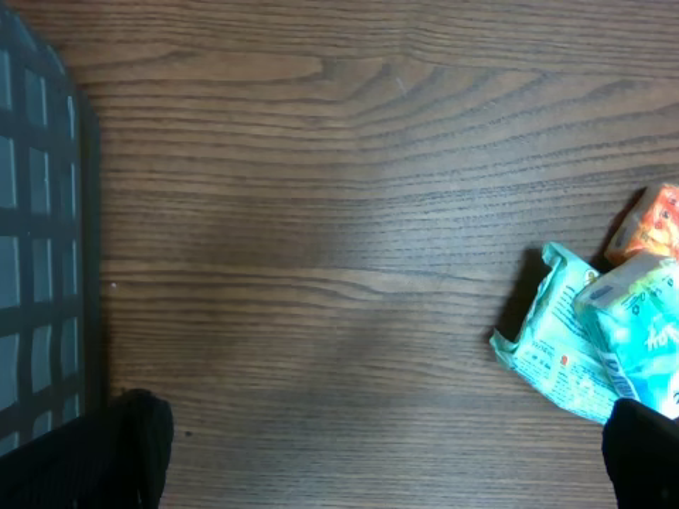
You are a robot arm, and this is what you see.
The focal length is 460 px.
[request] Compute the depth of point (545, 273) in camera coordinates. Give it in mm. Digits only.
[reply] 262
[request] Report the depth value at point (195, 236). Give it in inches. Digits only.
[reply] 10.7
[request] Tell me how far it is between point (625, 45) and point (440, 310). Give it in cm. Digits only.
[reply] 19.5
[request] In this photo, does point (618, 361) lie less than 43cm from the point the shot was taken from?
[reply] yep
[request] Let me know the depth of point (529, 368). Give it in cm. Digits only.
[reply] 23.1
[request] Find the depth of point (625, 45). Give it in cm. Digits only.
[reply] 25.9
